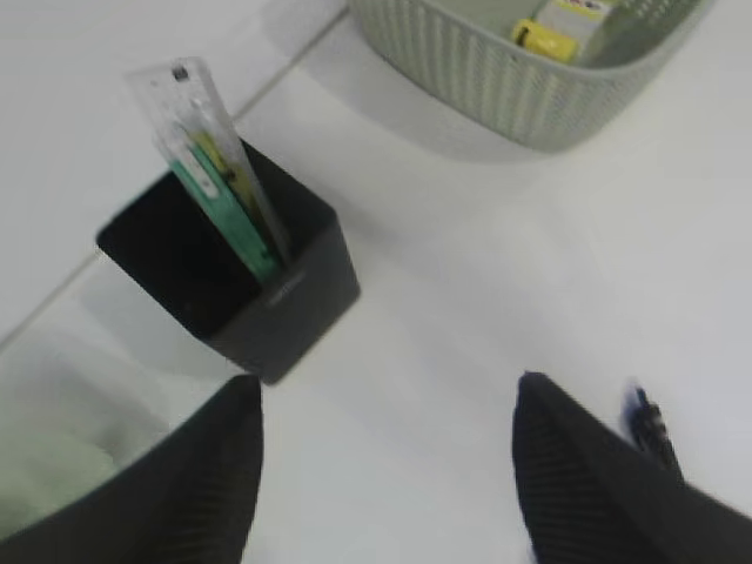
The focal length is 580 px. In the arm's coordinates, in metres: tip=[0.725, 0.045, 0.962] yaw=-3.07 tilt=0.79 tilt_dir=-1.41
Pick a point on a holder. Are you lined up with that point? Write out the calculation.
Holder: at (160, 240)
Going straight down, the gripper lands at: (418, 478)
Gap right in the image ≈ -0.109 m
Gap up in the image ≈ 0.093 m
Image right, in the arm's axes = (cos(yaw), sin(yaw)) = (cos(-3.07), sin(-3.07)) = (-0.997, -0.072)
Image up, in the arm's axes = (-sin(yaw), cos(yaw)) = (0.072, -0.997)
Move = gap right · image right + gap up · image up = -0.109 · (-0.997, -0.072) + 0.093 · (0.072, -0.997) = (0.115, -0.085) m
Goal = tip + move = (0.725, 0.045) + (0.115, -0.085) = (0.840, -0.040) m
Length of the move = √(0.115² + (-0.085)²) = 0.143 m
Lined up (within 0.02 m)? 0.143 ≥ 0.02, so no
